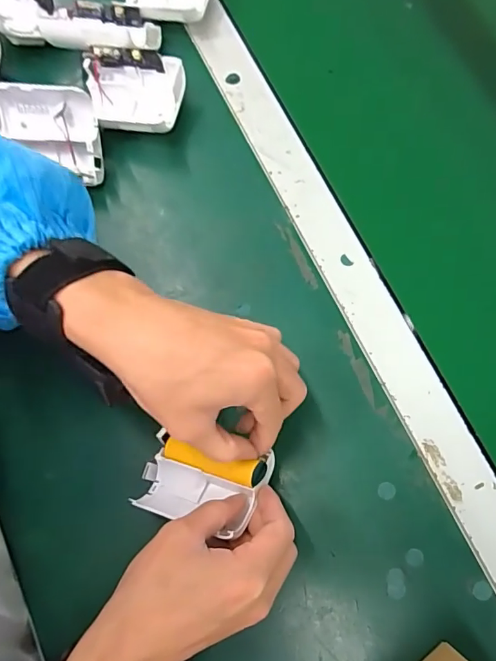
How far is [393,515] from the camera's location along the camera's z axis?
0.984ft

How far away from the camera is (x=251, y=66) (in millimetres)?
494

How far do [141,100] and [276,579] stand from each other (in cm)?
41.7

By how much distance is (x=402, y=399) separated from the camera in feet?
1.093

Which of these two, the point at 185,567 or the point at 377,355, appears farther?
the point at 377,355

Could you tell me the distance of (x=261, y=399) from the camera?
0.256 m

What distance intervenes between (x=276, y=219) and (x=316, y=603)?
1.020 ft

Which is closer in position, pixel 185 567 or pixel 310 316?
pixel 185 567

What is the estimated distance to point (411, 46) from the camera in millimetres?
472

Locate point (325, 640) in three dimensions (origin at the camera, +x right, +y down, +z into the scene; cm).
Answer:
(5.3, 21.4, 27.5)

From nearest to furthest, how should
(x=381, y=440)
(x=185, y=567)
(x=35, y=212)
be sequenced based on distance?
(x=185, y=567) < (x=35, y=212) < (x=381, y=440)

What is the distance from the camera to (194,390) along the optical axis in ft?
0.809

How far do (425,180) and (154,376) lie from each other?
0.349 meters

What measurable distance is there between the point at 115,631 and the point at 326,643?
144mm

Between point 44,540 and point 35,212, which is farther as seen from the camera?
point 44,540

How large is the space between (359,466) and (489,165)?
31.1 centimetres

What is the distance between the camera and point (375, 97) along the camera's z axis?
1.552 feet

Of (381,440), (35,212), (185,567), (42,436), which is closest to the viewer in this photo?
(185,567)

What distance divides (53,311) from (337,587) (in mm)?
245

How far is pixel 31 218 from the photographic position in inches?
10.60

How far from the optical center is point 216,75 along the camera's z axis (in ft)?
1.594

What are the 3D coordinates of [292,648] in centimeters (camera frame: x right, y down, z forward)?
(3.0, 22.0, 27.8)

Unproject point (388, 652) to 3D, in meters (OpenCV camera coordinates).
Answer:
(0.094, 0.218, 0.260)
